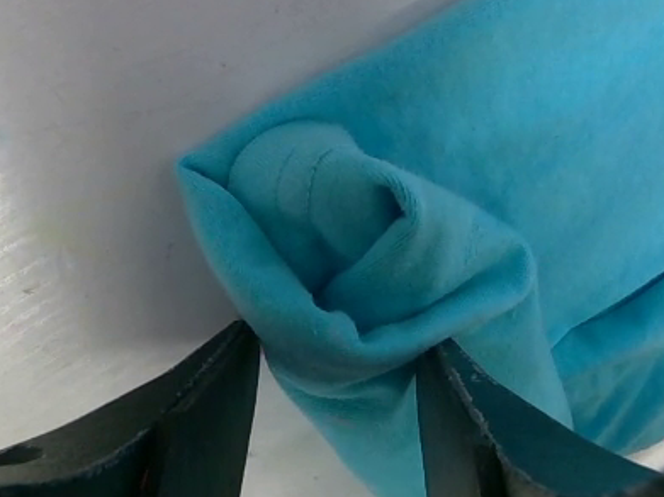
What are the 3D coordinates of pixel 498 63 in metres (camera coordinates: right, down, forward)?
(0.033, -0.036, 0.130)

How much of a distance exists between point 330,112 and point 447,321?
0.165 feet

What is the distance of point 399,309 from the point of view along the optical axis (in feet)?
0.458

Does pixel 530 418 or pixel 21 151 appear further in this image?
pixel 21 151

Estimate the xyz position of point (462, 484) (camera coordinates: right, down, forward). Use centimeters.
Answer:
(1.6, 2.9, 8.1)

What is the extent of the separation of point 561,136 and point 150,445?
11.0cm

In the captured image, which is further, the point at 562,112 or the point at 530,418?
the point at 562,112

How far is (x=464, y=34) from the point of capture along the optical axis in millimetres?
124

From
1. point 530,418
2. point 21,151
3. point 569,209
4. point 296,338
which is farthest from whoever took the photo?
point 569,209

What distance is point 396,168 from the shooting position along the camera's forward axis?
0.126 meters

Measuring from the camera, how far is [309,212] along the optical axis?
127 millimetres

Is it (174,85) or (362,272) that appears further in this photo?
(362,272)

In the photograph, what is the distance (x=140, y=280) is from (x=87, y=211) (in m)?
0.019

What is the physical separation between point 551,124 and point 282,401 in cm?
9.5

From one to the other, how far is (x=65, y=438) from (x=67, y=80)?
0.057 m

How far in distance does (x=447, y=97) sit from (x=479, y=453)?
0.251 feet

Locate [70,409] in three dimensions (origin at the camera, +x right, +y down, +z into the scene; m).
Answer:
(-0.058, 0.036, 0.149)

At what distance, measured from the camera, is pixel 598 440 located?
230 mm

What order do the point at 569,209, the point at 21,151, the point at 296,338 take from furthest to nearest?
the point at 569,209 → the point at 296,338 → the point at 21,151

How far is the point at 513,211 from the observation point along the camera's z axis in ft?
0.509

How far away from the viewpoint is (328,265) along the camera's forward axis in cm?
13.6

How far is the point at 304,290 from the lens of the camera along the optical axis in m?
0.132

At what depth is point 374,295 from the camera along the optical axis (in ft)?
0.450
